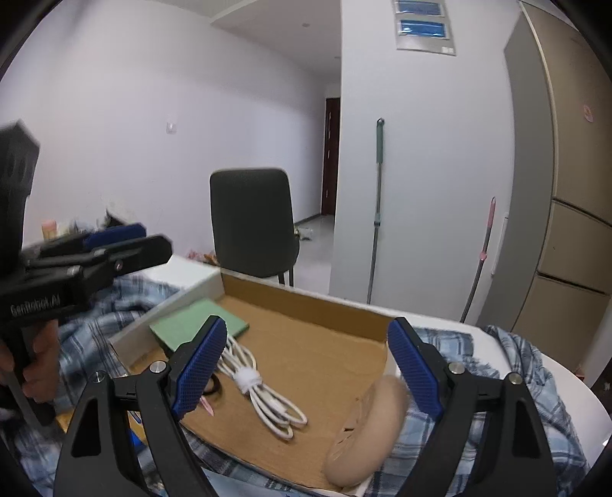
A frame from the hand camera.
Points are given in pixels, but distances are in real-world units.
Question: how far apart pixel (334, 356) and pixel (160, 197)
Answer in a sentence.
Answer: The distance is about 1842 millimeters.

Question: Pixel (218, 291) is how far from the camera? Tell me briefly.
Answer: 309 millimeters.

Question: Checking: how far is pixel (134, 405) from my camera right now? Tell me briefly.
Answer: Roughly 54 millimeters.

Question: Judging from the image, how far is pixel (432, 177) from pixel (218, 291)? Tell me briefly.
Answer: Just about 1119 millimeters.

